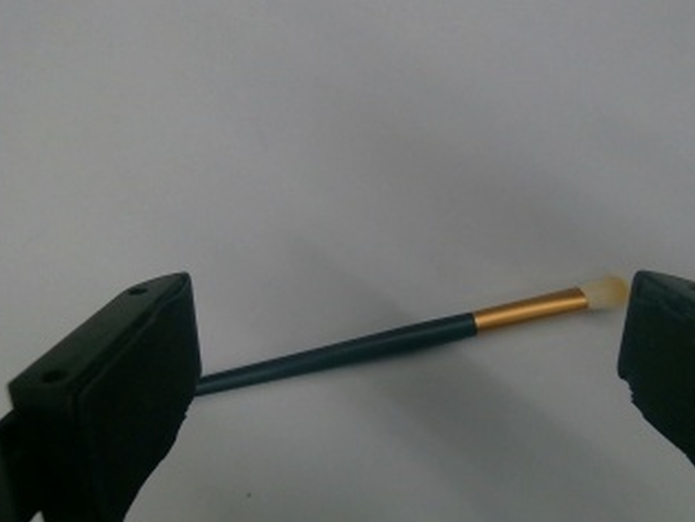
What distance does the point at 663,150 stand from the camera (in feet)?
0.51

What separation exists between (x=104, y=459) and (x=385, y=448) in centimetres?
10.0

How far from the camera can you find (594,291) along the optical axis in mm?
145

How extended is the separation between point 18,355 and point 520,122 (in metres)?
0.18

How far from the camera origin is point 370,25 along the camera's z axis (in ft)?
0.56

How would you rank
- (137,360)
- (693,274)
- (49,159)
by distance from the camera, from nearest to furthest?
(137,360)
(693,274)
(49,159)

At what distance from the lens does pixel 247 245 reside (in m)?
0.16

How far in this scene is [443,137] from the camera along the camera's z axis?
0.16m

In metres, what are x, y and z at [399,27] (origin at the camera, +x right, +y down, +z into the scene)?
(0.019, -0.083, 0.170)

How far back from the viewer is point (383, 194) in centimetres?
16.0

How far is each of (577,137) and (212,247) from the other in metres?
0.13

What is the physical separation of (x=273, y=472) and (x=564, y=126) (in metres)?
0.15

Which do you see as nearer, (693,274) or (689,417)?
(689,417)

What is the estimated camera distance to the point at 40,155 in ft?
0.57

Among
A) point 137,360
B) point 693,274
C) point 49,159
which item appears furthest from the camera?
point 49,159

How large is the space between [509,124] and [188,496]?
160 mm

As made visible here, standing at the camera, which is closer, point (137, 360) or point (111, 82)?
point (137, 360)

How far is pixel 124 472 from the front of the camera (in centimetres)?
6.7

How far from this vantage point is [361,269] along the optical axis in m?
0.16

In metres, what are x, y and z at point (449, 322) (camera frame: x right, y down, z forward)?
(0.032, 0.019, 0.147)

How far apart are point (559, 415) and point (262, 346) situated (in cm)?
9.5

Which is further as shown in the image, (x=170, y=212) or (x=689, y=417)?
(x=170, y=212)

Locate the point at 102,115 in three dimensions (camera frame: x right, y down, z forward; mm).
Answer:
(-88, -52, 174)
